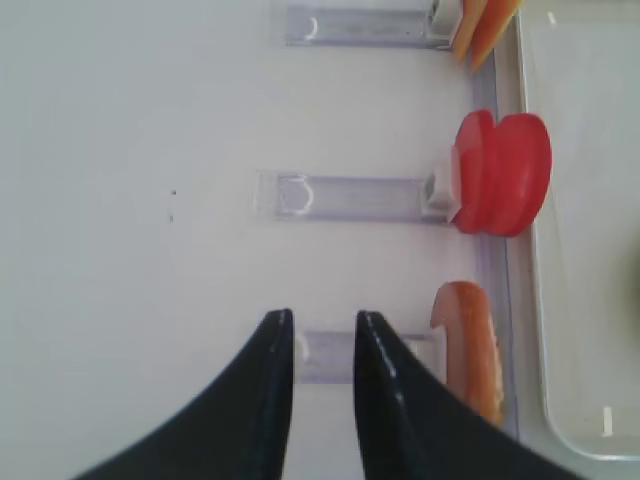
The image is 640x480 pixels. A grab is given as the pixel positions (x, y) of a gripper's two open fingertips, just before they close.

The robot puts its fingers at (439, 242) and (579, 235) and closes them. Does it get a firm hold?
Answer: No

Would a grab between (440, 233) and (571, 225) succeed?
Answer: No

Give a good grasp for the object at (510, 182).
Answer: [[429, 161], [566, 165]]

